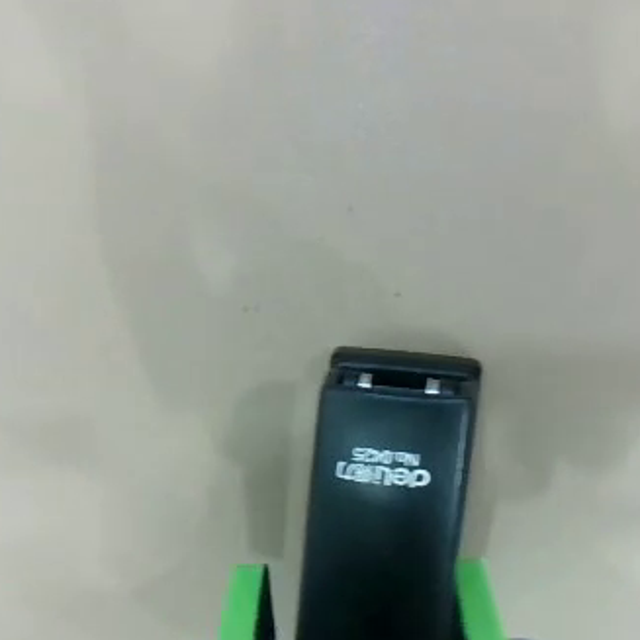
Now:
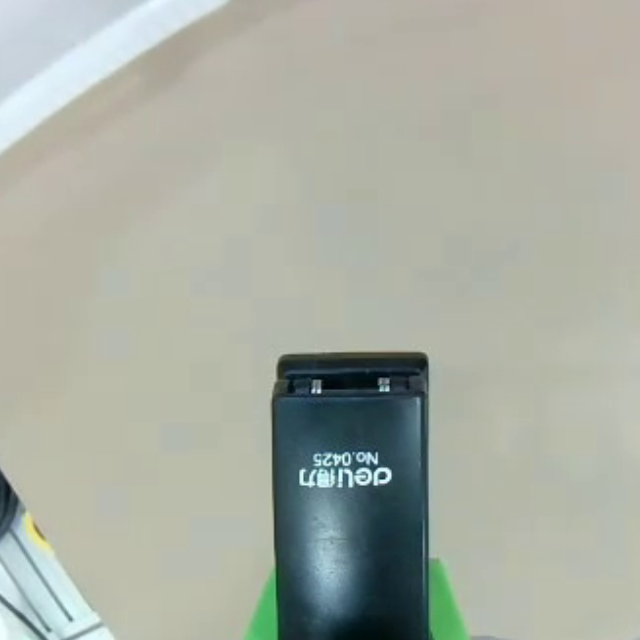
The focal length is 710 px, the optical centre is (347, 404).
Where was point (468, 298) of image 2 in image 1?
[594, 248]
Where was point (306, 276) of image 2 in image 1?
[200, 42]
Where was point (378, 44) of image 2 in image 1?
out of view
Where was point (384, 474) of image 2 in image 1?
moved
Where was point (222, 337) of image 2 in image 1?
out of view
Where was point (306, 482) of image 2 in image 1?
moved
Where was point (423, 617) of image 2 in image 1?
on the gripper
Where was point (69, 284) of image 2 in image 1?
out of view
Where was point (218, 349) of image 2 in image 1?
out of view
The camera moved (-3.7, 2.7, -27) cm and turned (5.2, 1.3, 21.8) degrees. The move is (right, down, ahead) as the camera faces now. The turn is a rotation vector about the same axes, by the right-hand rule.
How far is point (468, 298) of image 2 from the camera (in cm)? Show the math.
In image 1: (594, 248)
Lens distortion: too large to triangulate
Estimated depth: about 41.6 cm
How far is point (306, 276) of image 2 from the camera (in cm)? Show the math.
In image 1: (200, 42)
Lens distortion: too large to triangulate
Estimated depth: about 41.7 cm
